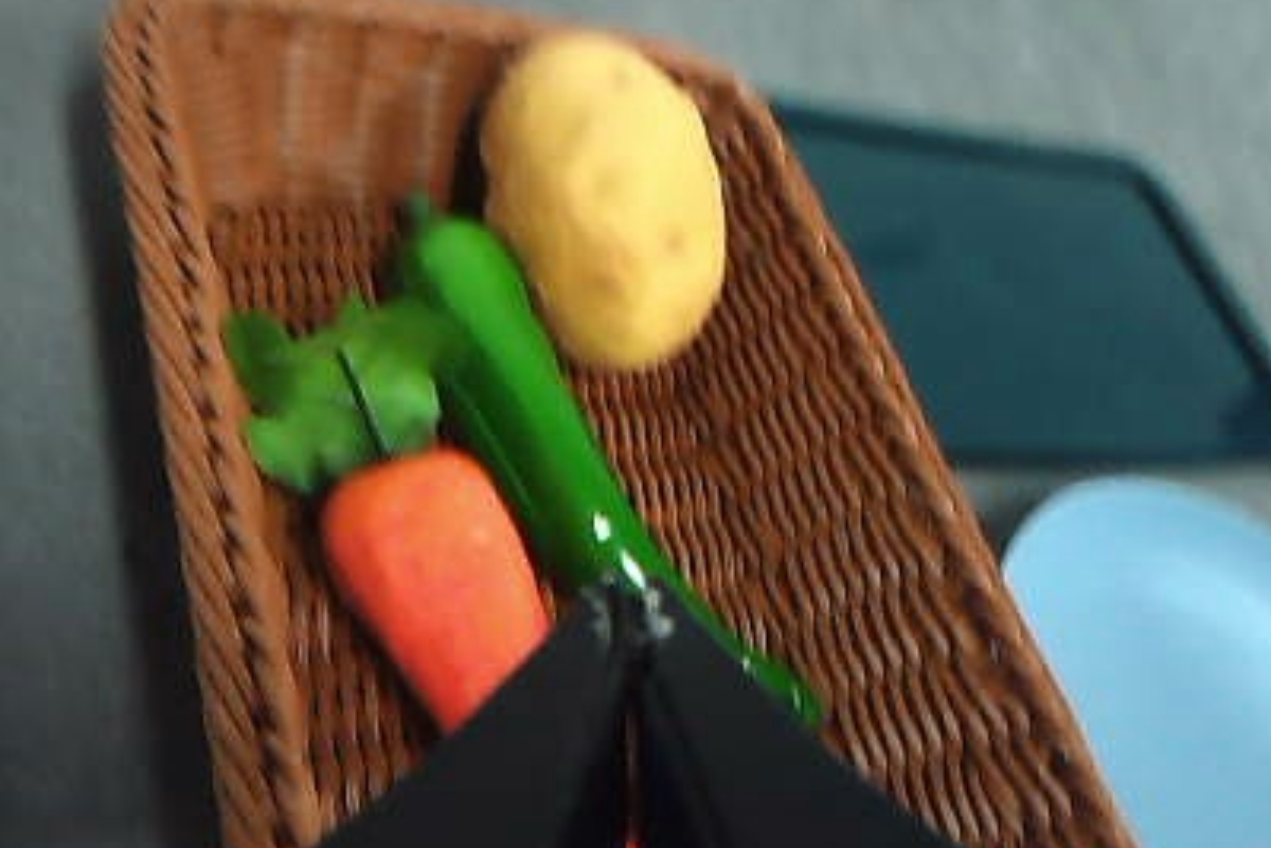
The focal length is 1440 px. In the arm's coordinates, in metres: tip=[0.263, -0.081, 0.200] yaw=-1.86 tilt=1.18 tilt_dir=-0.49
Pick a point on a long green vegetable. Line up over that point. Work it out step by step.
Long green vegetable: pixel (532, 401)
Where the gripper would land: below the picture
Error right in the picture: about 0.043 m
Error up in the picture: about 0.161 m
Picture right, in the arm's axes = (cos(yaw), sin(yaw)) = (cos(-1.86), sin(-1.86)) = (-0.285, -0.958)
Picture up, in the arm's axes = (-sin(yaw), cos(yaw)) = (0.958, -0.285)
Move = error right * picture right + error up * picture up = 0.043 * (-0.285, -0.958) + 0.161 * (0.958, -0.285) = (0.142, -0.087) m
Target = tip + move = (0.263, -0.081) + (0.142, -0.087) = (0.405, -0.168) m
Length of the move = sqrt(0.142^2 + (-0.087)^2) = 0.167 m
Lined up before the move (within 0.02 m)? 0.167 >= 0.02, so no
